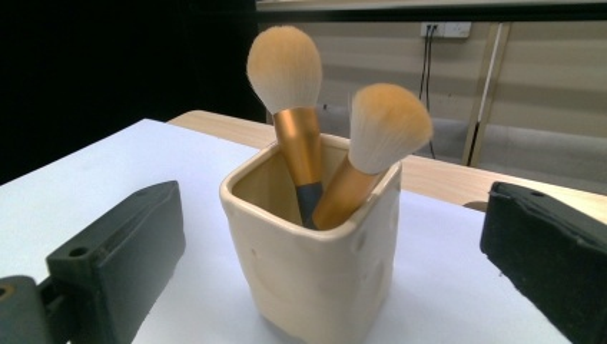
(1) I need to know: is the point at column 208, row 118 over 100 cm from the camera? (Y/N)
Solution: N
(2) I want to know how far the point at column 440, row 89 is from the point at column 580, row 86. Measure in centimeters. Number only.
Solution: 44.4
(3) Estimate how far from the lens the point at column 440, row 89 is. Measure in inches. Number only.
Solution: 50.6
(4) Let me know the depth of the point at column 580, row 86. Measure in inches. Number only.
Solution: 41.1
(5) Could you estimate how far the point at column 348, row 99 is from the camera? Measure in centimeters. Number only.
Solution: 154.2
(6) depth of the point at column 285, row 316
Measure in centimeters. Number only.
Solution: 18.9
